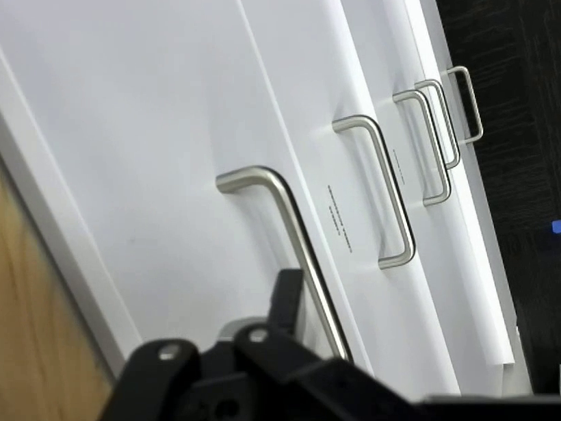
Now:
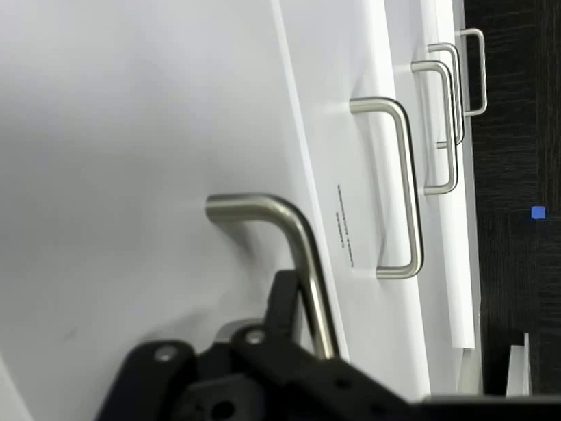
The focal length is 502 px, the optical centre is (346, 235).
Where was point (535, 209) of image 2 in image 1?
[555, 224]
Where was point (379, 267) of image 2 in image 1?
[380, 259]
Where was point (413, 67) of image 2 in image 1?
[395, 98]
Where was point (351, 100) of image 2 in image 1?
[333, 122]
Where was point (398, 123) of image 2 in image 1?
[373, 134]
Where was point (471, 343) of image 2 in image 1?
[509, 359]
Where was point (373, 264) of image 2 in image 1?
[374, 257]
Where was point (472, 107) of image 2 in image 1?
[471, 135]
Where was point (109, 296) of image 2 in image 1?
[152, 227]
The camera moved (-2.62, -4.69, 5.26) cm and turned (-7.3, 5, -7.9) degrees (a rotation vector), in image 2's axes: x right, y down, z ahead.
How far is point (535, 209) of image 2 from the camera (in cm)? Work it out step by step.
In image 1: (555, 224)
Lens distortion: small
Corrected for the turn = (555, 224) rotated by (7.3, -5, 7.9) degrees = (511, 186)
Disparity in x = 511 - 535 = -24 px
Pixels from centre = 511 - 346 = 165 px
Depth = (focal length * move right - pixels from centre * move ahead) / disparity = (502 * (-2.62) - 165 * 5.26) / (-24) = (-1315.24 - 867.9) / (-24) = -2183.14 / (-24) = 91.0 cm
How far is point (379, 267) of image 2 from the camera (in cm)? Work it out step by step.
In image 1: (380, 259)
Lens distortion: small
Corrected for the turn = (380, 259) rotated by (7.3, -5, 7.9) degrees = (337, 197)
Disparity in y = 197 - 267 = -70 px
Pixels from centre = 197 - 235 = -38 px
Depth = (focal length * move down - pixels from centre * move ahead) / disparity = (502 * (-4.69) - (-38) * 5.26) / (-70) = (-2354.38 - (-199.88)) / (-70) = -2154.5 / (-70) = 30.8 cm
